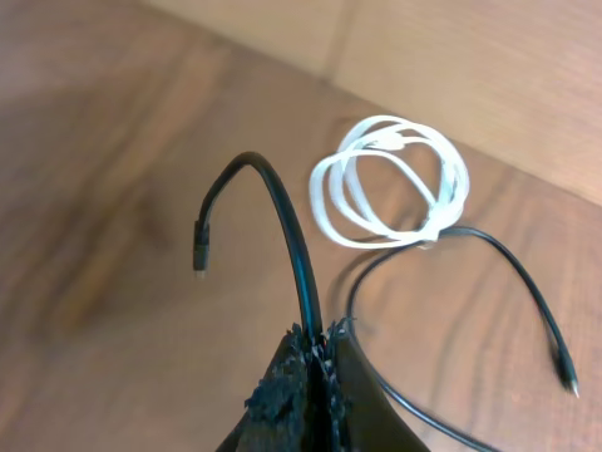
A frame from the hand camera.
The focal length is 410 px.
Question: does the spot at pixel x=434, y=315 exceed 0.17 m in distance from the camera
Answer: Yes

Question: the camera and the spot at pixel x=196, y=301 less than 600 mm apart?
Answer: Yes

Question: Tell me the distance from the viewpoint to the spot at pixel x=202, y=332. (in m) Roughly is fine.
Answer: About 0.27 m.

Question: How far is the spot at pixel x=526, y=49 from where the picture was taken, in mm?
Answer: It's roughly 273 mm from the lens.

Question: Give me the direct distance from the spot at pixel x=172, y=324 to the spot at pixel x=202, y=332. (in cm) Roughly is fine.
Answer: Estimated: 2 cm.

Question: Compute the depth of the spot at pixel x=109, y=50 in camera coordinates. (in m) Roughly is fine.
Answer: Depth: 0.35 m.

